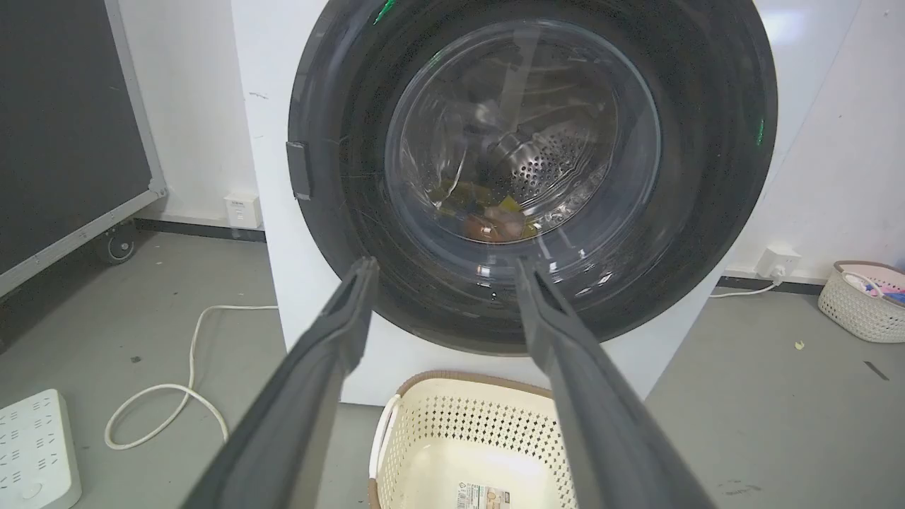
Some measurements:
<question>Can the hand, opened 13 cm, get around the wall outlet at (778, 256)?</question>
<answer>Yes.</answer>
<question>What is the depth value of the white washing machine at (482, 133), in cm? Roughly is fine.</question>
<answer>Estimated at 42 cm.</answer>
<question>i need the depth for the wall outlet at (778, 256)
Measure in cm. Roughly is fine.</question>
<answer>About 103 cm.</answer>
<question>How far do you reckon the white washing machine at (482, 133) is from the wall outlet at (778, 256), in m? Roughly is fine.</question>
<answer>Looks like 1.17 m.</answer>
